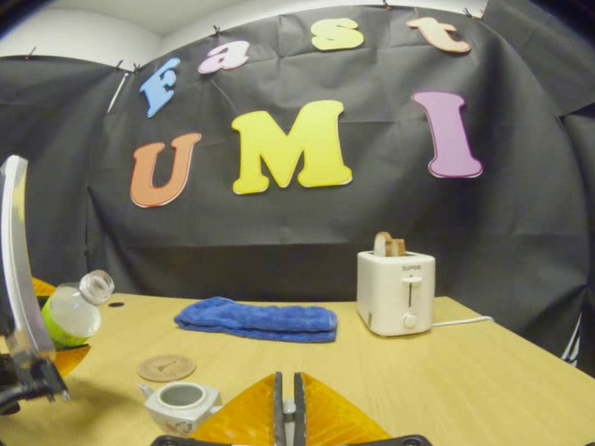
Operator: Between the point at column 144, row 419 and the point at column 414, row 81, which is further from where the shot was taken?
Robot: the point at column 414, row 81
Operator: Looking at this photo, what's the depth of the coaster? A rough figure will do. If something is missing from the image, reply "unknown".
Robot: 31 centimetres
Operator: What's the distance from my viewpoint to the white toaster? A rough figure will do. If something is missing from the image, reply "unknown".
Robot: 44 centimetres
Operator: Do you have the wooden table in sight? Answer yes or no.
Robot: yes
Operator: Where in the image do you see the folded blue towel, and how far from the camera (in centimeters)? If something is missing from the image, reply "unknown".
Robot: column 255, row 319, 48 centimetres
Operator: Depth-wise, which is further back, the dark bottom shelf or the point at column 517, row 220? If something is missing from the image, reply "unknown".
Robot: unknown
